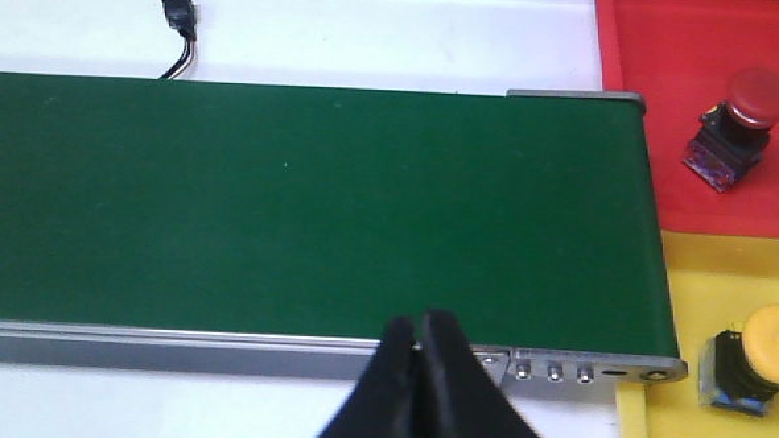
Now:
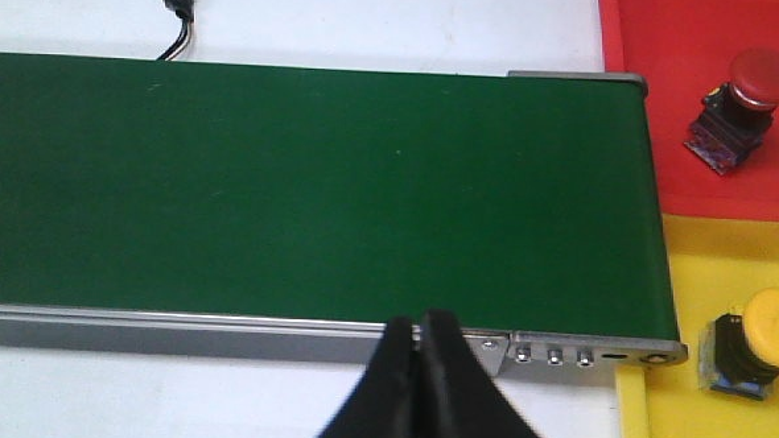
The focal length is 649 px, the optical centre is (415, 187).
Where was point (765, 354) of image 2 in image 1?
[764, 370]
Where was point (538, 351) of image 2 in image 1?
[538, 368]
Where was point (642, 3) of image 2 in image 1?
[639, 22]
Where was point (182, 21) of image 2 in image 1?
[185, 40]
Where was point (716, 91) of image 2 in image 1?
[714, 109]
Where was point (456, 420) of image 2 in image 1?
on the gripper
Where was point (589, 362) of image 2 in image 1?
[589, 378]
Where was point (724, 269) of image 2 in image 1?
[723, 286]
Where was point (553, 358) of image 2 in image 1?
[553, 374]
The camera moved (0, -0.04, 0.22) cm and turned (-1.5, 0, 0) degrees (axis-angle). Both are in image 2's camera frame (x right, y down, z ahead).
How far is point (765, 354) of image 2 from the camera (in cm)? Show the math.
In image 1: (764, 370)
Lens distortion: small
Without the rotation = (764, 370) rotated by (1.5, 0, 0) degrees = (762, 352)
Shift in x = 762 − 765 = -3 px, too small to triangulate
Depth ≈ 28.6 cm
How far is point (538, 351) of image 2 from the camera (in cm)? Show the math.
In image 1: (538, 368)
Lens distortion: small
Without the rotation = (538, 368) rotated by (1.5, 0, 0) degrees = (537, 350)
Shift in x = 537 − 538 = -1 px, too small to triangulate
Depth ≈ 30.2 cm
